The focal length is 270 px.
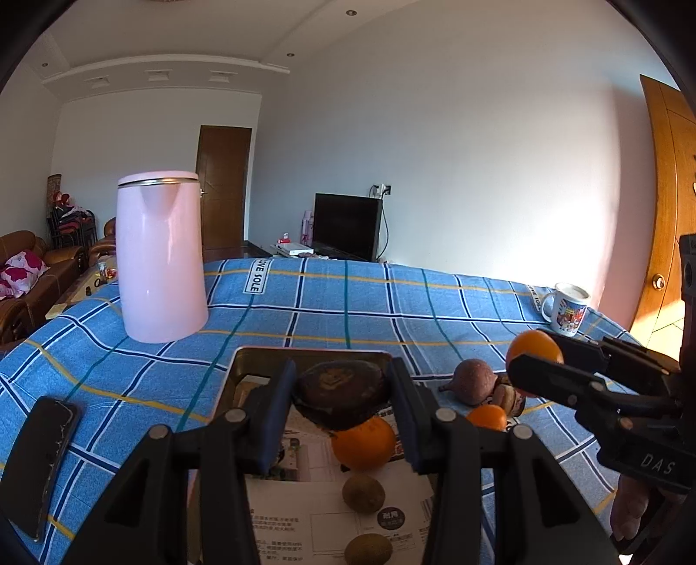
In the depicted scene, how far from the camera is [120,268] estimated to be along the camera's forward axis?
252 millimetres

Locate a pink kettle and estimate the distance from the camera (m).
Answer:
(160,261), 0.266 m

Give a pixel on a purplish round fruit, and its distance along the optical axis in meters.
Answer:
[474,381], 0.231 meters

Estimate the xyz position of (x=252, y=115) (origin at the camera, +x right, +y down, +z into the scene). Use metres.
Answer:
(-1.470, -3.027, 3.487)

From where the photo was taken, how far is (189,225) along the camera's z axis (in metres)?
0.289

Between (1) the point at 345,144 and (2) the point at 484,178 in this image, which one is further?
(1) the point at 345,144

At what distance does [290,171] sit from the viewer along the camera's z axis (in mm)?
2859

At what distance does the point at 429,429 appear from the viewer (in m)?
0.072

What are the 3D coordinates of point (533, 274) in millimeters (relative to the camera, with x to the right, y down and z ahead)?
(955, -112, 1066)

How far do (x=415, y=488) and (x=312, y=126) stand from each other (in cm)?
296.2

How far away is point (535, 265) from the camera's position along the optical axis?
3.436 feet

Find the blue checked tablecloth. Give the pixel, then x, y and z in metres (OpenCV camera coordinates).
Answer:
[392, 304], at (0.088, 0.013, 0.451)

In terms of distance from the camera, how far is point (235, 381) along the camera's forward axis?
0.744ft

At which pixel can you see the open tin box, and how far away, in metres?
(305,354), 0.246 metres

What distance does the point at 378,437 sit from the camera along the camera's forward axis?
0.541 feet

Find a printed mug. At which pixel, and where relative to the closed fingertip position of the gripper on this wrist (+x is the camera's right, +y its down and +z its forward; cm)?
(566,310), offset (47.7, -0.8, 28.2)

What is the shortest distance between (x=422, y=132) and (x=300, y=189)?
1.613 metres

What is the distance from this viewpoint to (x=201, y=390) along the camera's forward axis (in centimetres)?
22.4

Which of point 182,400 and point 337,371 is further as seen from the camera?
point 182,400

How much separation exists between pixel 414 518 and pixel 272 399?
14.0 centimetres

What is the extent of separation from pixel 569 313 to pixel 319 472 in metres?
0.564

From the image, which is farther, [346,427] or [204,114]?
[204,114]

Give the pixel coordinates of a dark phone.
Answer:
(41, 456)
